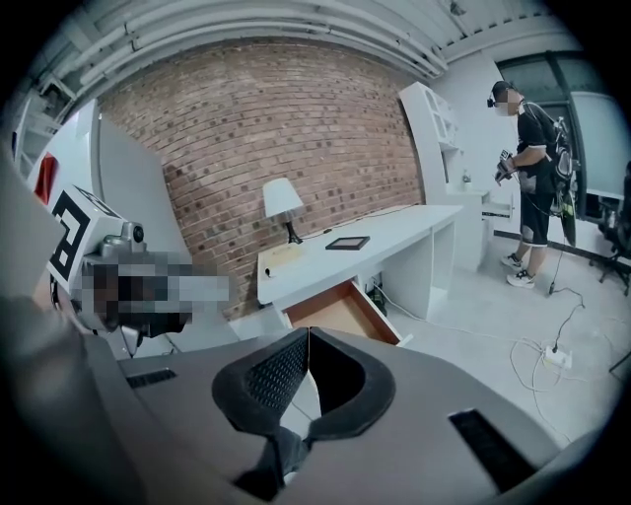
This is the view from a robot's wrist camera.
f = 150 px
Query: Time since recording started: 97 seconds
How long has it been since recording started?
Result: It has been 97 seconds since recording started.
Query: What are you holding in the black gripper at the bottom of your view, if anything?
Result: Nothing, it's empty.
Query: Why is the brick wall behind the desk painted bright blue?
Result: The brick wall isn't blue; its bricks are reddish-brown.
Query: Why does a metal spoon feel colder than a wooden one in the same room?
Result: Metal conducts heat away from your hand faster than wood does.
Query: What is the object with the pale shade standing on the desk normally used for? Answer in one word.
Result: Lighting
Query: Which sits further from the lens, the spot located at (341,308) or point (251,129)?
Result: Point (251,129).
